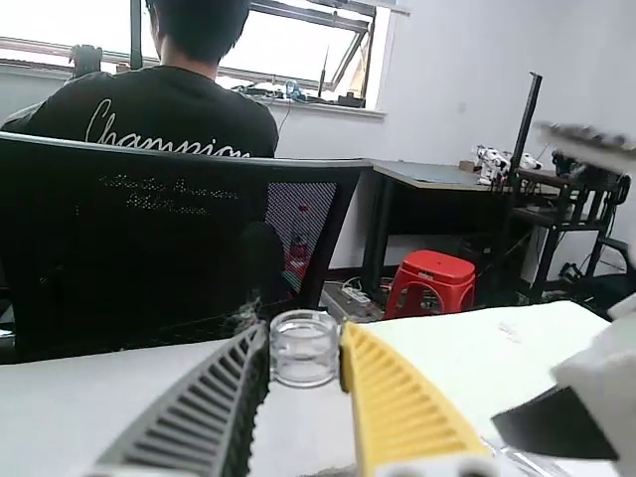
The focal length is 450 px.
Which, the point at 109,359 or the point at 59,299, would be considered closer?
the point at 109,359

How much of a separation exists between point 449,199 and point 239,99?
160.5 centimetres

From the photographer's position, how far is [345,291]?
221.2cm

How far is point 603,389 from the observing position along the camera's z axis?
14.3 centimetres

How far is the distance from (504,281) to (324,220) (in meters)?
1.580

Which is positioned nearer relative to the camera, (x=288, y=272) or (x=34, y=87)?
(x=288, y=272)

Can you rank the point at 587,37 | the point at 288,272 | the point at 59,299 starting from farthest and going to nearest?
the point at 587,37
the point at 288,272
the point at 59,299

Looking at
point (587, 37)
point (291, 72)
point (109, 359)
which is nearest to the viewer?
point (109, 359)

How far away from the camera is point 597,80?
2.319 meters

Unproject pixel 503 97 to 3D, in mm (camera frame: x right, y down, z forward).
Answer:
(889, -685, 2183)

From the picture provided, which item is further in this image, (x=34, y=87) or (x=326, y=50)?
(x=326, y=50)

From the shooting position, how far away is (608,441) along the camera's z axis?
147 mm

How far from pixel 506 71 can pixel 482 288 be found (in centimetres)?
104.3

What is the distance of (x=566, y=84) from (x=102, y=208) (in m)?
2.426

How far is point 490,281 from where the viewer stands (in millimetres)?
1973

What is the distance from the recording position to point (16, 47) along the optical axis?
1.515 meters

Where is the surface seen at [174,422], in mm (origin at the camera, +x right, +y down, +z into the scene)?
(-27, 34, 85)

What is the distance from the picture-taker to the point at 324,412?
402 millimetres

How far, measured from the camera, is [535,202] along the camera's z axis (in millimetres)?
1869

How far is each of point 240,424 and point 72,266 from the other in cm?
53.2

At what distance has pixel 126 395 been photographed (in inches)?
15.71

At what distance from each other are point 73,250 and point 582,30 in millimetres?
2528

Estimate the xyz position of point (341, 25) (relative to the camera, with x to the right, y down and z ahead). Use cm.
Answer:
(8.9, -88.3, 185.8)
